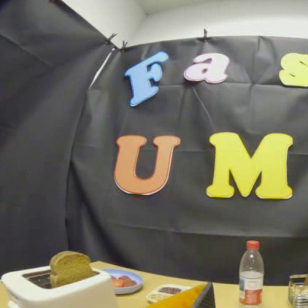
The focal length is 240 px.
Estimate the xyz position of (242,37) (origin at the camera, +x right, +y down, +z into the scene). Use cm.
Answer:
(40.3, -78.3, 114.9)

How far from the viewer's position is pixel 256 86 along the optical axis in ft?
3.349

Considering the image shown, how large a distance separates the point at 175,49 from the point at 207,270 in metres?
1.331

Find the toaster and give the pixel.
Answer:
(59, 301)

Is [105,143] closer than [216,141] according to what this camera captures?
No

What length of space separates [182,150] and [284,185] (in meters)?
0.482

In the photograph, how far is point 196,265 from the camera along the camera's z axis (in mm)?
861

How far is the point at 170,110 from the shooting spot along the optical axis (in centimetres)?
116.1

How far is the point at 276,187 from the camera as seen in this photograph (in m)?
0.836

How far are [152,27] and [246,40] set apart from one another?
86.0cm

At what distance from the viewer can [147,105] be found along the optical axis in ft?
4.010

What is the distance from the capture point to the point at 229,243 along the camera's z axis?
0.834 meters

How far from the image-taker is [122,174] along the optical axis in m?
1.122

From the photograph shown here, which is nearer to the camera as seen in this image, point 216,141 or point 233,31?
point 216,141

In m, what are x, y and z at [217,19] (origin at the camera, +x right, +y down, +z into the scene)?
(0.278, -1.079, 1.381)

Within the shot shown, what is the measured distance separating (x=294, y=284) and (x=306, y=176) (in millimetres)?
558

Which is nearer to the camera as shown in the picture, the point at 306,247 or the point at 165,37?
the point at 306,247

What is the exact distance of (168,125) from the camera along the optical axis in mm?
1135
